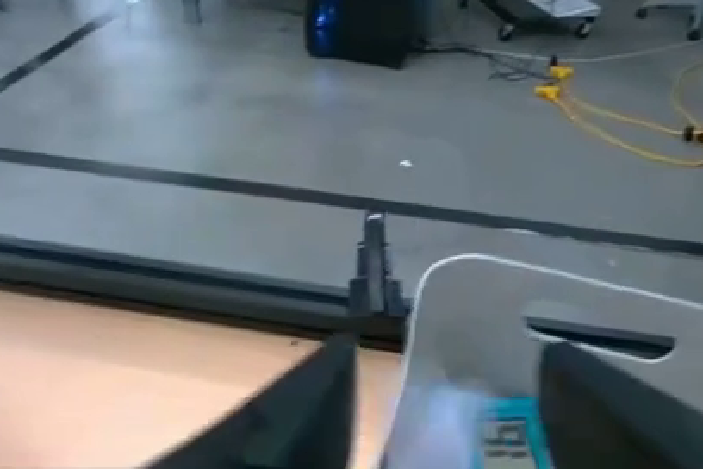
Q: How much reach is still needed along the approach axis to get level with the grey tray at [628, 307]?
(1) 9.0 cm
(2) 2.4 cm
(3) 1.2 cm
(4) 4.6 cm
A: 1
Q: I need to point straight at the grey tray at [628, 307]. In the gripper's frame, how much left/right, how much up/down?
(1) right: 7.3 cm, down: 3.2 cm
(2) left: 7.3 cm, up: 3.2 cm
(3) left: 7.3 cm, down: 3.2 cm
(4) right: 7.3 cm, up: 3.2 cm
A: 1
